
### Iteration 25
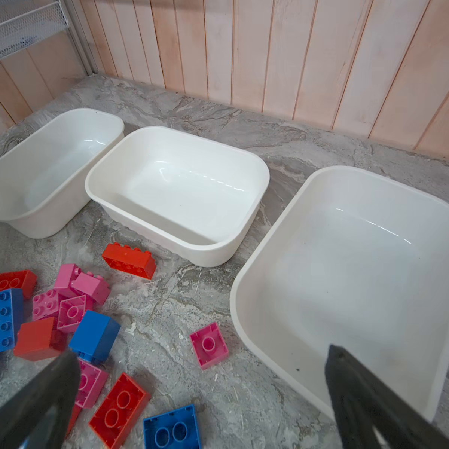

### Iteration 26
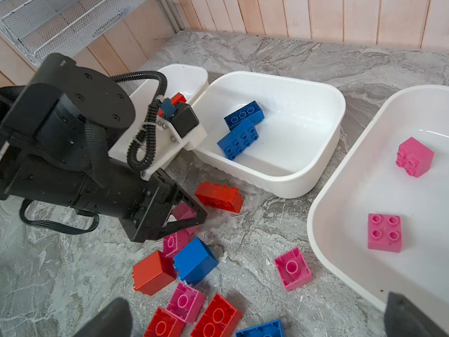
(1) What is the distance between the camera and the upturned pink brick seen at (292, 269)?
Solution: 290 mm
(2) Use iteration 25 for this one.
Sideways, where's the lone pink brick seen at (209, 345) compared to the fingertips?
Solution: right 14 mm
